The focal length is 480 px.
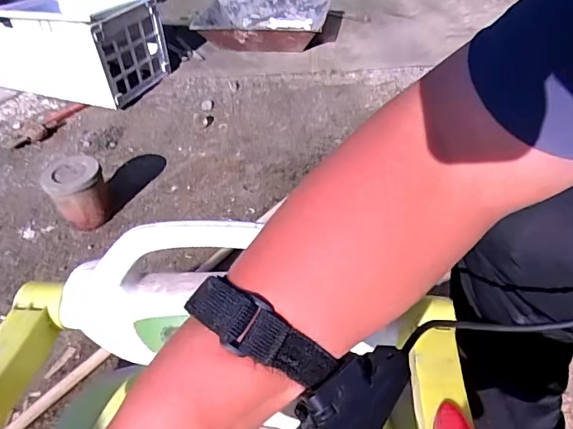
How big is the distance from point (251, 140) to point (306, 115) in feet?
0.653

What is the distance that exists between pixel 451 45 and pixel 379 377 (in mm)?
1769

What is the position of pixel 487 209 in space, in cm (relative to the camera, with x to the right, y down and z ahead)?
(10.4, -0.3, 24.3)

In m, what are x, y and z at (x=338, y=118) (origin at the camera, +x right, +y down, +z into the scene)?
(0.157, -0.289, 1.418)

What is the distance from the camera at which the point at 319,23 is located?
174.8cm

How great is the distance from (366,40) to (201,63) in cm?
56.4

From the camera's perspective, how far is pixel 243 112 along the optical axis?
1.418 m

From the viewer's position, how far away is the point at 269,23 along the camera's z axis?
5.880ft

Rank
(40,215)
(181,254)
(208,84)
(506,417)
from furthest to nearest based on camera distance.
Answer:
(208,84) → (40,215) → (181,254) → (506,417)

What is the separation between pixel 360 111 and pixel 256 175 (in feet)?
1.445

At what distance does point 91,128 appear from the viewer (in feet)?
4.642

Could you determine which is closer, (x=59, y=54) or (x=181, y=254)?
(x=181, y=254)

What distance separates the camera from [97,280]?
1.300 feet

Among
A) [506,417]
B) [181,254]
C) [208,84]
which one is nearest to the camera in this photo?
[506,417]

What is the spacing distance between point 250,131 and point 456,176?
45.95 inches

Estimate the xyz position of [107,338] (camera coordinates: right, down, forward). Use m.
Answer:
(-0.159, 0.110, 0.427)

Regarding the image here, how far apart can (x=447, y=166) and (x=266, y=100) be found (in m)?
1.297

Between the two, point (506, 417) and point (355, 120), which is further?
point (355, 120)

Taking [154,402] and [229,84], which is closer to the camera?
[154,402]

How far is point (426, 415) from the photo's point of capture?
1.040 feet

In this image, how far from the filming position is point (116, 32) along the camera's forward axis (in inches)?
54.01

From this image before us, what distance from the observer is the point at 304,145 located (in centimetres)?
135.9

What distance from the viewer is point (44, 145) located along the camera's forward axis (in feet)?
4.442
